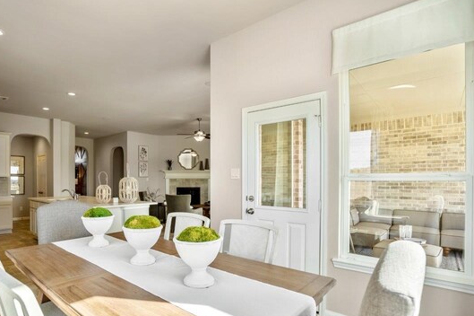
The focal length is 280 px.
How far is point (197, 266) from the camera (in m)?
1.188
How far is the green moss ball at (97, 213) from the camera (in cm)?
189.7
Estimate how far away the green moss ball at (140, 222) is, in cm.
150.5
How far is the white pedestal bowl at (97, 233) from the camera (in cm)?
189.9
